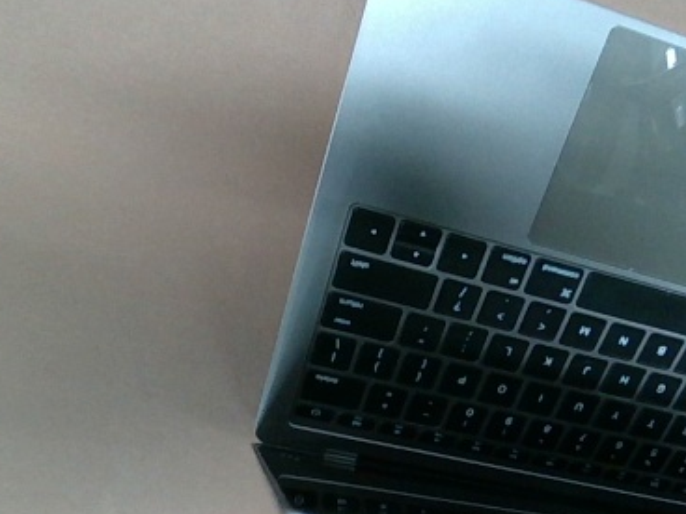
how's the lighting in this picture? it's fairly dim, with the bottom right being especially dark.
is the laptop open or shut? it's open, with the keys and trackpad showing.
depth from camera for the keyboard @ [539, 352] 30.1cm.
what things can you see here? a laptop on a plain brownish surface
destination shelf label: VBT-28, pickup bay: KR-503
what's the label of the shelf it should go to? VBT-28
